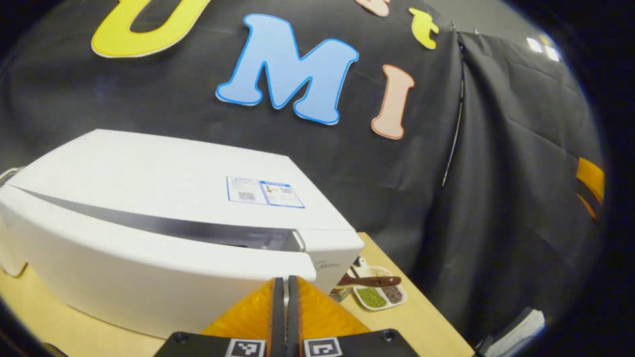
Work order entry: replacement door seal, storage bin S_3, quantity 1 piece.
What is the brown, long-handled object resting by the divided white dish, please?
A utensil with a brown handle
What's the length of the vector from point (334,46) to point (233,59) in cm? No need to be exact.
~30cm
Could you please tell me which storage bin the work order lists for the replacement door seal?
The work order lists storage bin S_3.
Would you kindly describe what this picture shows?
A wrist-camera view shows a gripper with orange fingers in front of a white appliance on a light wooden table, with a divided dish of small items beside it and colourful letters on a black curtain behind.
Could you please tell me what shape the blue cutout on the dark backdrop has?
It is shaped like the letter M.
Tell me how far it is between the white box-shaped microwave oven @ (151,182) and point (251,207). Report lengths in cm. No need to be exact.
~12cm
